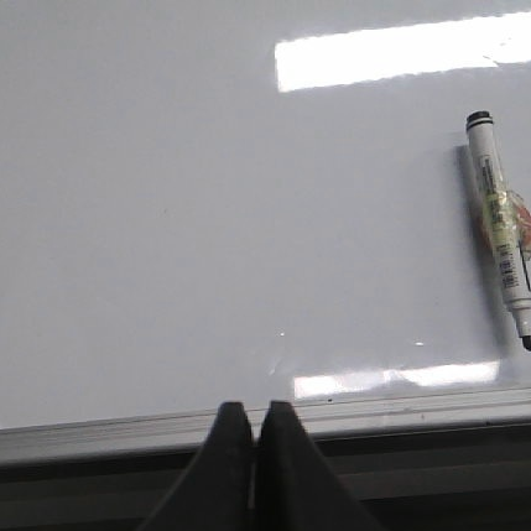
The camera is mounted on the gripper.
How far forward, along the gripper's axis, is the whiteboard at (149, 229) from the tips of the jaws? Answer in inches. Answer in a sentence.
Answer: The gripper's remaining advance to be level with the whiteboard at (149, 229) is 10.1 in.
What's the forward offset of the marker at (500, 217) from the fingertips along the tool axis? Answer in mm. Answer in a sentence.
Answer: Projected onto the approach axis, the distance from the fingertips to the marker at (500, 217) comes to 224 mm.
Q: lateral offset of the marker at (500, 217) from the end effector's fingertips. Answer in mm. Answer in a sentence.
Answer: The sideways correction needed to align the end effector with the marker at (500, 217) is 137 mm right.
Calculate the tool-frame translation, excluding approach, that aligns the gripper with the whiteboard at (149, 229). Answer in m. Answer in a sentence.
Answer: The sideways and vertical offset from the gripper's axis to the whiteboard at (149, 229) is 0.060 m left and 0.032 m down.
